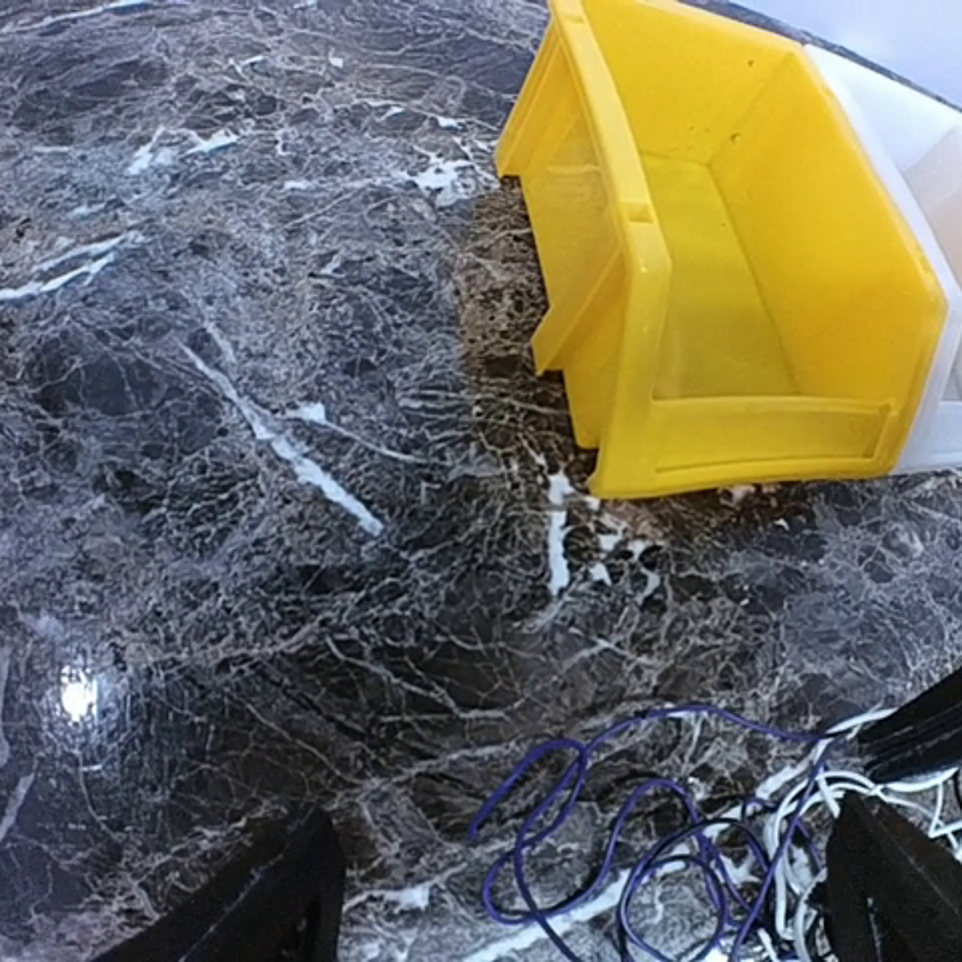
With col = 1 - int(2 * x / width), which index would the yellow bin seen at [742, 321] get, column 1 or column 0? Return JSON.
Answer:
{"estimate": "column 0"}
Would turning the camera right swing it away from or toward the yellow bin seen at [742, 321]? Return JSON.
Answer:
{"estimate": "toward"}
